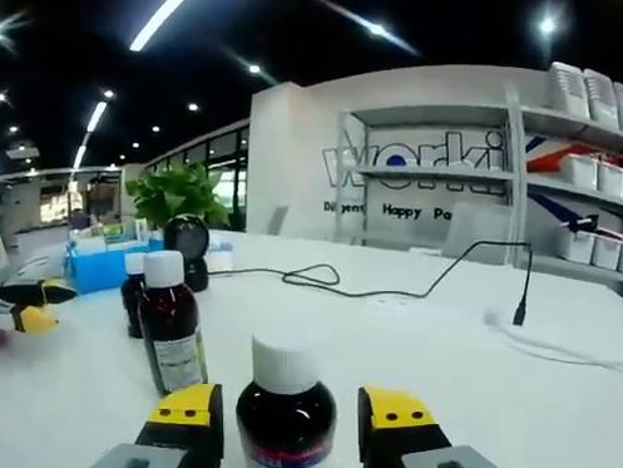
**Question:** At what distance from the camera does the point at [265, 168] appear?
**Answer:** 336.8 cm

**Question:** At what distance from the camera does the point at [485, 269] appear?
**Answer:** 67.7 cm

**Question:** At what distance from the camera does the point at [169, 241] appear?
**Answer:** 42.0 cm

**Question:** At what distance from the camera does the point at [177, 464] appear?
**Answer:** 4.1 cm

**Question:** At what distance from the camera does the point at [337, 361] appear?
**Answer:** 24.3 cm

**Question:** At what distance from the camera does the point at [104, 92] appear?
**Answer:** 255.8 cm

